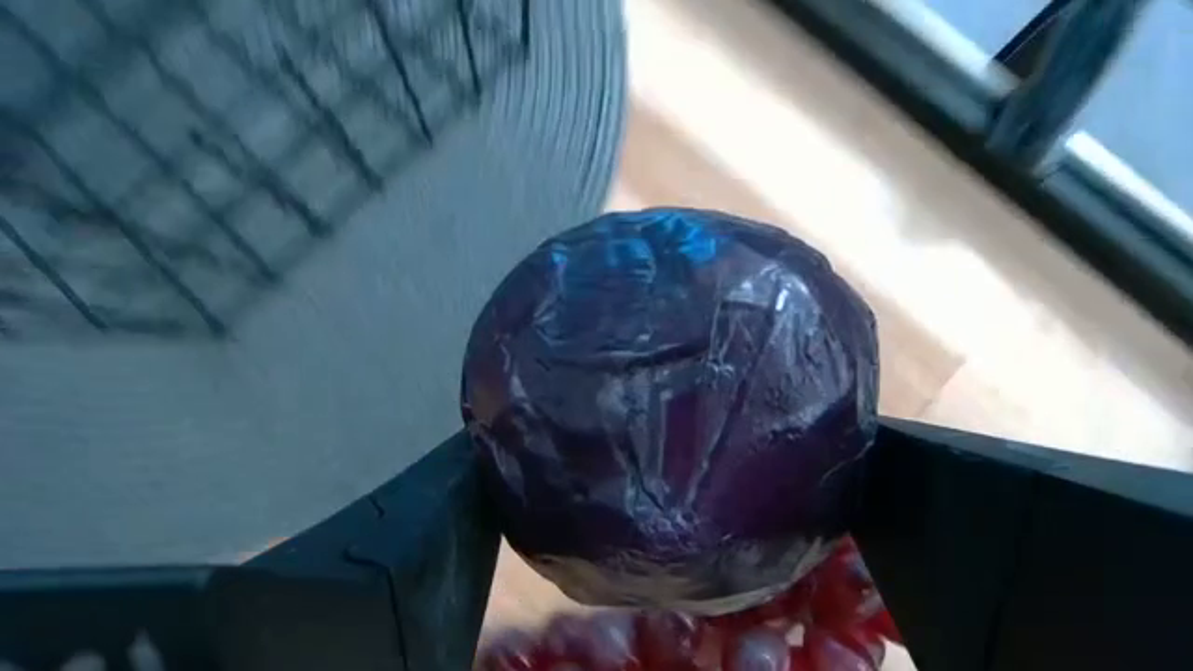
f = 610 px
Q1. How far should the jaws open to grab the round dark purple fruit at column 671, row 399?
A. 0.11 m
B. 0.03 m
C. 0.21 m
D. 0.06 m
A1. D

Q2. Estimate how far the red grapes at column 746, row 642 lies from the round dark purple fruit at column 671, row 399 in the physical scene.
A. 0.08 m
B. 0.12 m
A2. B

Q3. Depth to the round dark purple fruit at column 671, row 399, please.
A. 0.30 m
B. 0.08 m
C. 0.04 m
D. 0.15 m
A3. B

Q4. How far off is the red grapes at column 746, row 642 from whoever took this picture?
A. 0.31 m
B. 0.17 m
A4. B

